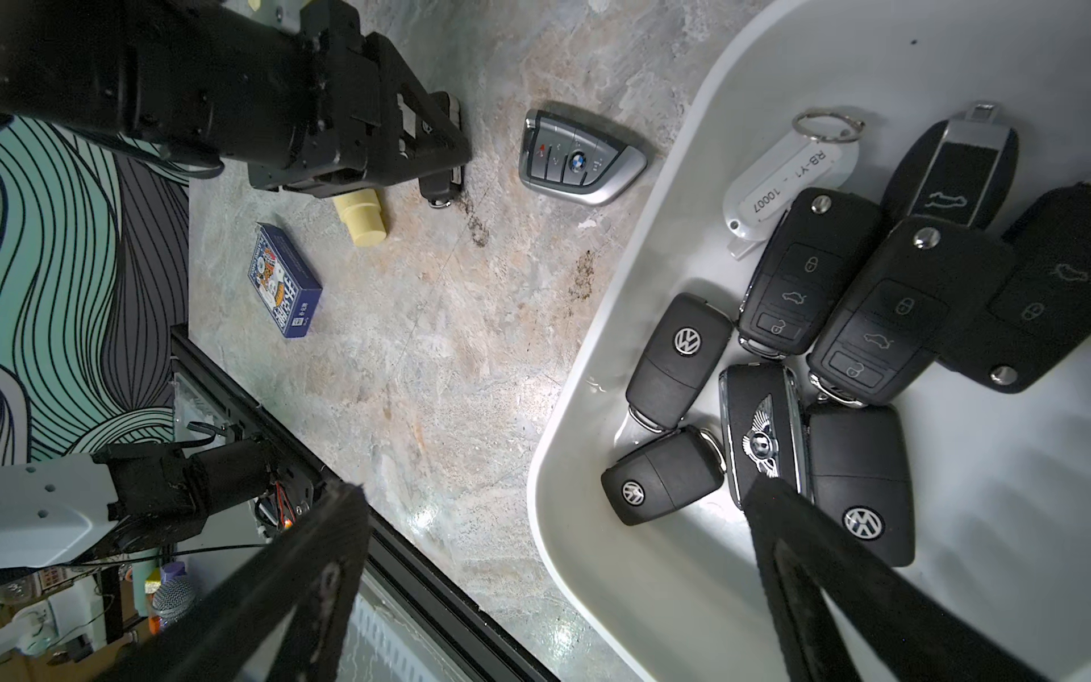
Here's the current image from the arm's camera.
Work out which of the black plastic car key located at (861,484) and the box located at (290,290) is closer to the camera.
the black plastic car key
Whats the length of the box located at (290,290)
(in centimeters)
10.0 cm
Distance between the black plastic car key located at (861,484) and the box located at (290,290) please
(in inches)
17.1 in
